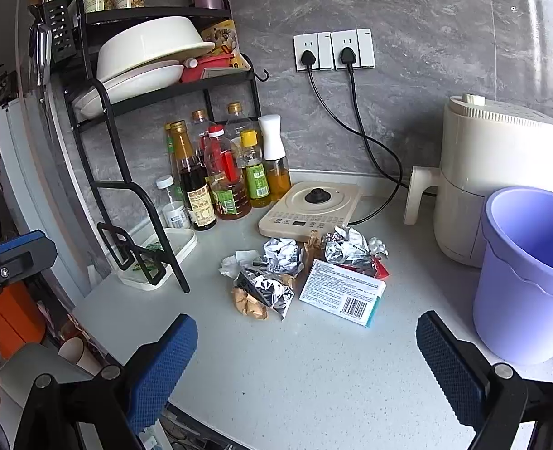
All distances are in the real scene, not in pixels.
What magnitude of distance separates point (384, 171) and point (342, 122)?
151mm

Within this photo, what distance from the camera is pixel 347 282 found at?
35.9 centimetres

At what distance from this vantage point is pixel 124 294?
481 mm

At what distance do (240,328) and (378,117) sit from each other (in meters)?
0.50

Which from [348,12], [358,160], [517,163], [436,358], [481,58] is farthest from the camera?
[358,160]

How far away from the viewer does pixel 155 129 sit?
0.59 metres

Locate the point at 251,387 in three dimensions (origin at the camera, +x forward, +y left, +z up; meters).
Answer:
(0.293, 0.035, -0.194)

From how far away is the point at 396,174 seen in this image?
0.59m

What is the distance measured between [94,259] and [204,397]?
1.679ft

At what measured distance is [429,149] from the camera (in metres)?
0.53

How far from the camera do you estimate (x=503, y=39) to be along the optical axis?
312 millimetres

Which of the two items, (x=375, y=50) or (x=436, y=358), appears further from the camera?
(x=375, y=50)

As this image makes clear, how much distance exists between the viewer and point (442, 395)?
8.88 inches

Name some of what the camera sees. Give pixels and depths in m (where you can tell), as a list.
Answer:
- white barcode box (342, 292): 0.356 m
- purple bucket (546, 268)

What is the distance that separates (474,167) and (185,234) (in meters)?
0.56

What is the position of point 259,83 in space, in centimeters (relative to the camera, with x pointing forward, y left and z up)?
(63.1, 4.9, 35.2)

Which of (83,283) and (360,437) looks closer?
(360,437)

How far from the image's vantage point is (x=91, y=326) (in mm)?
414
